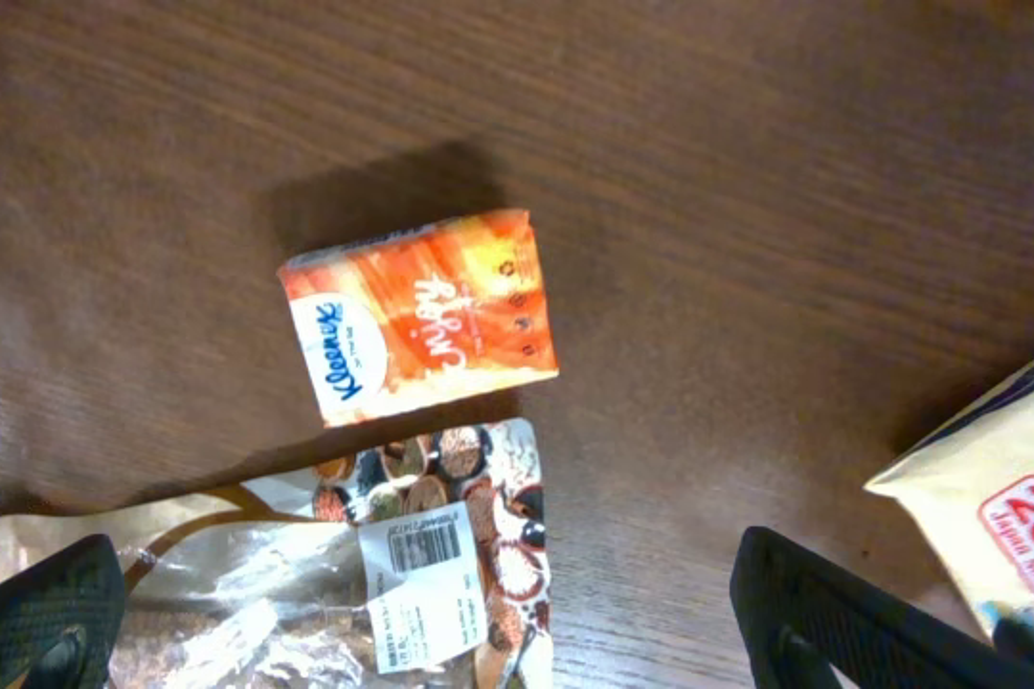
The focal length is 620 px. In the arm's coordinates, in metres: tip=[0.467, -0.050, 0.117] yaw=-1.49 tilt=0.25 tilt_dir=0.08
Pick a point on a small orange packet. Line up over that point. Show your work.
Small orange packet: pixel (416, 299)
Going straight down, the gripper lands at: (428, 395)
Error right in the picture ≈ -0.005 m
Error up in the picture ≈ 0.028 m
Picture right, in the arm's axes = (cos(yaw), sin(yaw)) = (cos(-1.49), sin(-1.49)) = (0.081, -0.997)
Picture up, in the arm's axes = (-sin(yaw), cos(yaw)) = (0.997, 0.081)
Move = error right × picture right + error up × picture up = -0.005 × (0.081, -0.997) + 0.028 × (0.997, 0.081) = (0.028, 0.007) m
Goal = tip + move = (0.467, -0.050) + (0.028, 0.007) = (0.495, -0.043) m
Length of the move = √(0.028² + 0.007²) = 0.029 m
Lined up to begin with (within 0.02 m)? 0.029 ≥ 0.02, so no
